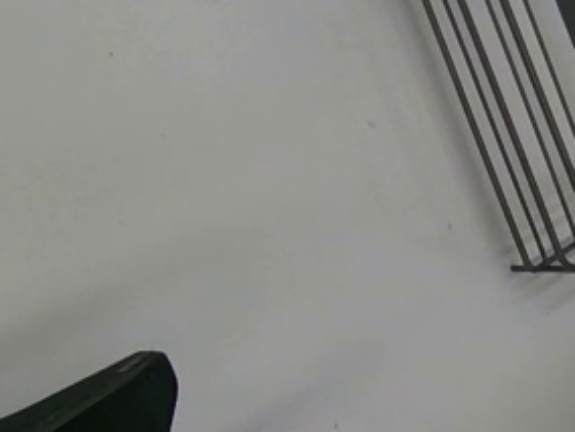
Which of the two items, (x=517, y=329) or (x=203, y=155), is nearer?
(x=203, y=155)

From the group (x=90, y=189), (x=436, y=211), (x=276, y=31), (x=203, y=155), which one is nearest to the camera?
(x=90, y=189)

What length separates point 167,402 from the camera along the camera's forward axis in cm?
15.5

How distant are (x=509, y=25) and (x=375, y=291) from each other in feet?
0.57

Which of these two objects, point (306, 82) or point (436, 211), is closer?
point (306, 82)

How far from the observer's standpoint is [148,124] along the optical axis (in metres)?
0.31

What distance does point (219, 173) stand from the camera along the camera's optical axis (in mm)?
325

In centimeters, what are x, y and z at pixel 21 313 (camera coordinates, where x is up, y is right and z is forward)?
(-3.3, -8.6, 27.6)

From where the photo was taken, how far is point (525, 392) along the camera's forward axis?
0.39 m

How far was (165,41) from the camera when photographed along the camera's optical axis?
1.070 feet

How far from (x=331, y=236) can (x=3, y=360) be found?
13.9cm

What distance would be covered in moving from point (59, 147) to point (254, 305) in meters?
0.09

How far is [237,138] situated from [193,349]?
0.09 m

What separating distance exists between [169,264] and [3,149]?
0.221 ft

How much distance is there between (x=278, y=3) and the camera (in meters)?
0.36

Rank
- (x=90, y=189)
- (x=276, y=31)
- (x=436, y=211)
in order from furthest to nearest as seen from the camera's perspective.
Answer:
(x=436, y=211) > (x=276, y=31) > (x=90, y=189)

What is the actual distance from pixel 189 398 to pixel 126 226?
0.07m

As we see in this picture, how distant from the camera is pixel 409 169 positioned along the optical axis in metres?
0.38

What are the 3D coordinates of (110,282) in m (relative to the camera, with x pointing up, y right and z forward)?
(-0.024, -0.062, 0.293)

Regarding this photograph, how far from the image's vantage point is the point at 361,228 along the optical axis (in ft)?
1.17

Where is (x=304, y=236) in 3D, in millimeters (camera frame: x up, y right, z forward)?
(-9, 8, 338)

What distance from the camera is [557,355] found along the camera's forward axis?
0.40 meters

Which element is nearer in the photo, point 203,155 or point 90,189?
point 90,189
